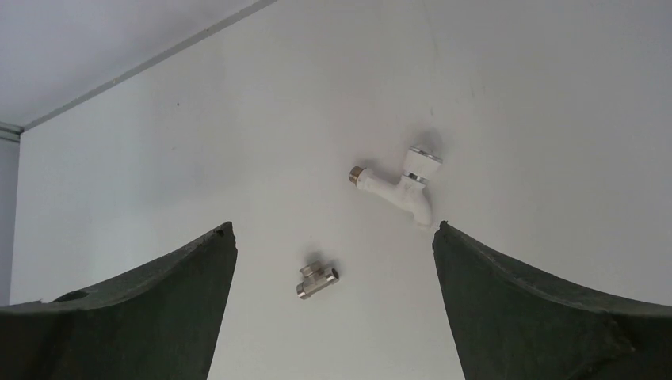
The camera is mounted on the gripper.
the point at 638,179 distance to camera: 31.4 centimeters
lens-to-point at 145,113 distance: 60.3 centimeters
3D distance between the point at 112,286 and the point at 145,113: 61.7 centimeters
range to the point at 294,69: 49.2 centimeters
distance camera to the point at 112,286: 8.2 centimeters
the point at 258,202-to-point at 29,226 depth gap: 20.7 centimeters
